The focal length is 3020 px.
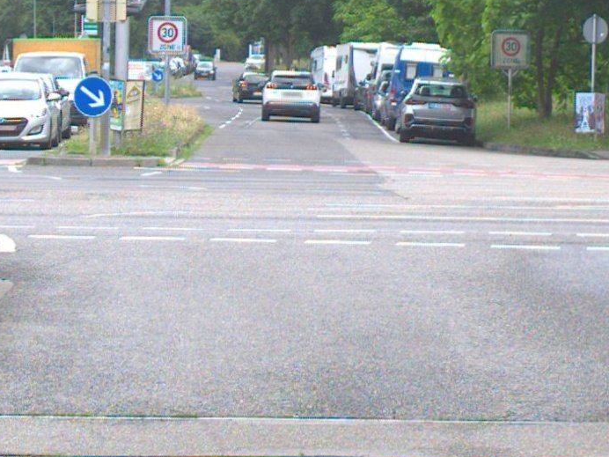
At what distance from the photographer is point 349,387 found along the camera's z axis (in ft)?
46.9

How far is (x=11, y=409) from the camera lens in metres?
13.5

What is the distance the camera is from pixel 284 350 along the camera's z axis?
15573mm

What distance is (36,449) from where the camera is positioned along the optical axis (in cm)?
1207

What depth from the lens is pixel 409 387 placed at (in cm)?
1422

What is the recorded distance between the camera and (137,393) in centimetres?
1398

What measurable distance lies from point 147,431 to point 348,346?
313cm

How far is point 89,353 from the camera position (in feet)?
50.5

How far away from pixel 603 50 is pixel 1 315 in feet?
202

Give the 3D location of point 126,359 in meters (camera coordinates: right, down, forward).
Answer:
(-0.89, 0.65, 15.14)

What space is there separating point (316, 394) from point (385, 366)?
1.00 metres

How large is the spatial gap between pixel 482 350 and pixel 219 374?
1.65 metres

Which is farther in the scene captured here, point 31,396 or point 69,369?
point 69,369

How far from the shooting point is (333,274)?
19.7m

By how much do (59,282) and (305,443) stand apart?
6.72 meters

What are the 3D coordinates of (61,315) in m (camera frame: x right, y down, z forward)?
(-1.39, 0.50, 17.18)

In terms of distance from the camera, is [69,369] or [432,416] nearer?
[432,416]

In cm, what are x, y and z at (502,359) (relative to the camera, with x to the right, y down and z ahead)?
(100, 66, 1530)

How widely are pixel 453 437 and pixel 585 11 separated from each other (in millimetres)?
56355

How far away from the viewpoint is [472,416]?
13595mm
